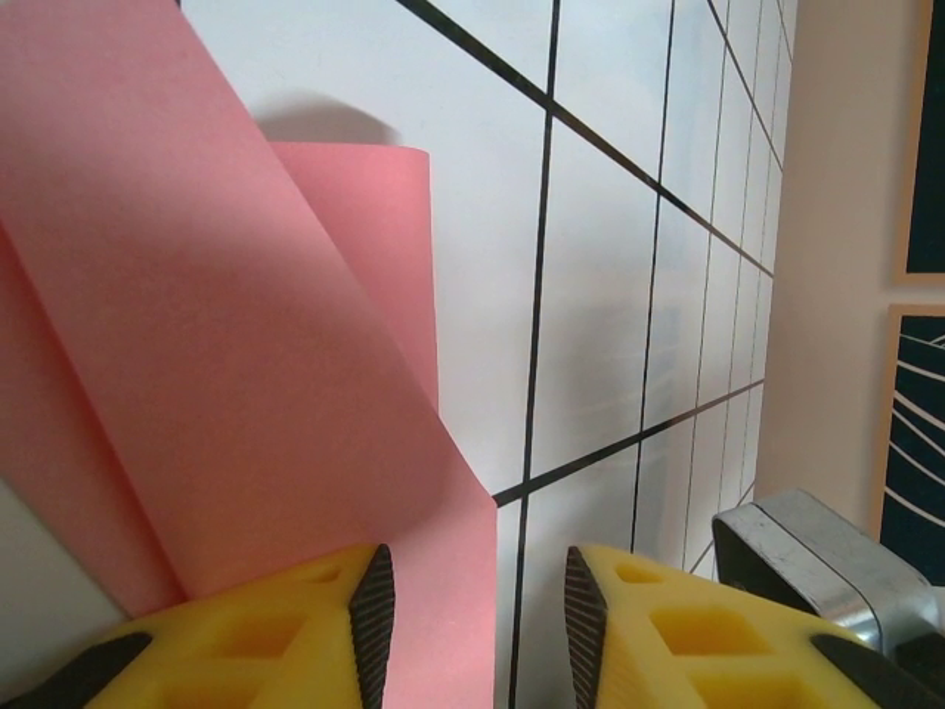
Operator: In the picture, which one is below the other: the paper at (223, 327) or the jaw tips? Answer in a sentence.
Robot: The jaw tips appear below the paper at (223, 327) in the picture.
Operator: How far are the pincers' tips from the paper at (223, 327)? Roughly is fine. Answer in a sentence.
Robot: That's about 5 cm.
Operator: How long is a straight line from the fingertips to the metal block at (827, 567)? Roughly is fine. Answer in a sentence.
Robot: Distance is 8 cm.
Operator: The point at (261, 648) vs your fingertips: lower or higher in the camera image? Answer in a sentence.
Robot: In the camera image, the point at (261, 648) appears lower than the fingertips.
